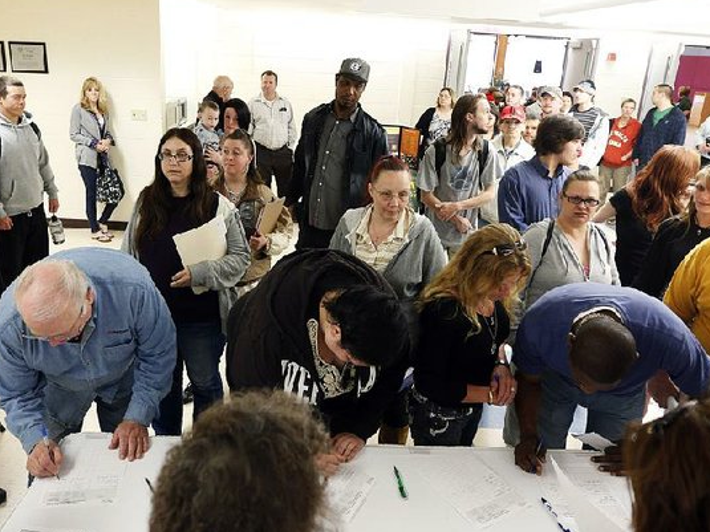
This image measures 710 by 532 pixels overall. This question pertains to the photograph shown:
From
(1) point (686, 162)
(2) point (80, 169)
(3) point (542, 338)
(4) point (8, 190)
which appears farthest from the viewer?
(2) point (80, 169)

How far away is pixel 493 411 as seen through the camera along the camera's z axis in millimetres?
3535

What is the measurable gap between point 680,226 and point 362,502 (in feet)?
6.87

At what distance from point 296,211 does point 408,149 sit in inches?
59.0

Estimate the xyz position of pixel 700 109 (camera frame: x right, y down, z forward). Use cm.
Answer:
(489, -221, 888)

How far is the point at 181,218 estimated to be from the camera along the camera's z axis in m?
2.64

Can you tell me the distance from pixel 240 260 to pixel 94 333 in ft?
3.04

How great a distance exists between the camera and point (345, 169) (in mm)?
3981

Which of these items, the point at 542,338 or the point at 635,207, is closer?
the point at 542,338

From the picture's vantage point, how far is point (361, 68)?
3.90m

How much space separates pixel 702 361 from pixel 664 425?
1160 millimetres

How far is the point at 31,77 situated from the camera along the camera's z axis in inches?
240

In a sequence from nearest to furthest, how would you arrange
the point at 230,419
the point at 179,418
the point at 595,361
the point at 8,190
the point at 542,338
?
the point at 230,419
the point at 595,361
the point at 542,338
the point at 179,418
the point at 8,190

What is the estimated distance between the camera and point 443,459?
6.12 feet

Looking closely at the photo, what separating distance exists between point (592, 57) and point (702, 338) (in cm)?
835

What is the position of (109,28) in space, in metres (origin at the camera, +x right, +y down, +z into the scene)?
(-2.39, -2.31, 6.03)

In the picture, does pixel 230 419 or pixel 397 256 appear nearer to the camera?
pixel 230 419

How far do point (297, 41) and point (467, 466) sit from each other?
331 inches

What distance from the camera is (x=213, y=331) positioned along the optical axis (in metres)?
2.74

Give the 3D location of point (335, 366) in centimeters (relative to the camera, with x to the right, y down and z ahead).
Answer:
(-6, 30, 180)

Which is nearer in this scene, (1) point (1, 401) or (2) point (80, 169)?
(1) point (1, 401)

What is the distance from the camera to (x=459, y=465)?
1.85 metres

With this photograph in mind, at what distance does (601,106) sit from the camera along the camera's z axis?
9830 mm
